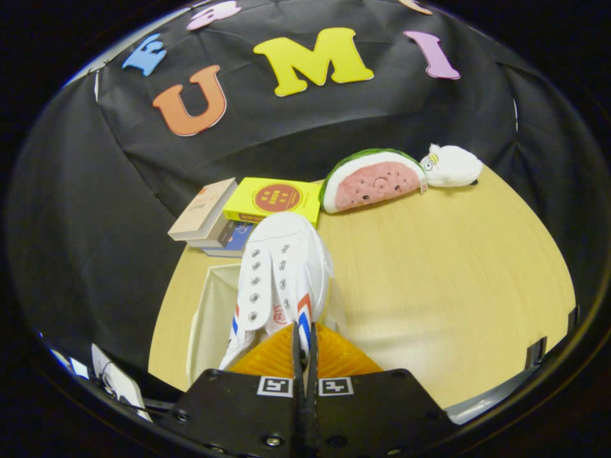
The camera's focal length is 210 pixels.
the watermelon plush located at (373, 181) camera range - 48.3 centimeters
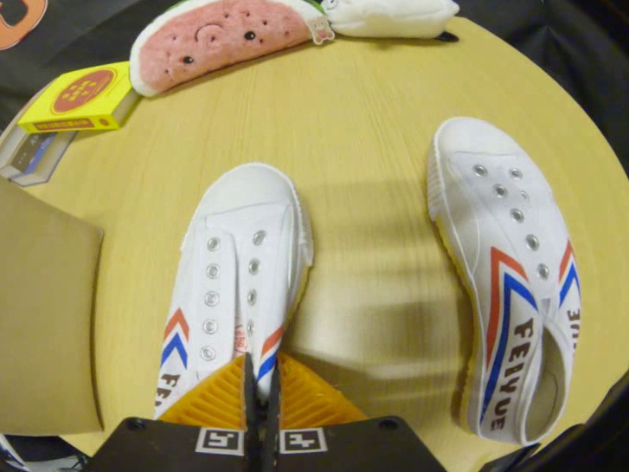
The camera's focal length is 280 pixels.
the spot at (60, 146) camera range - 32.9 centimeters
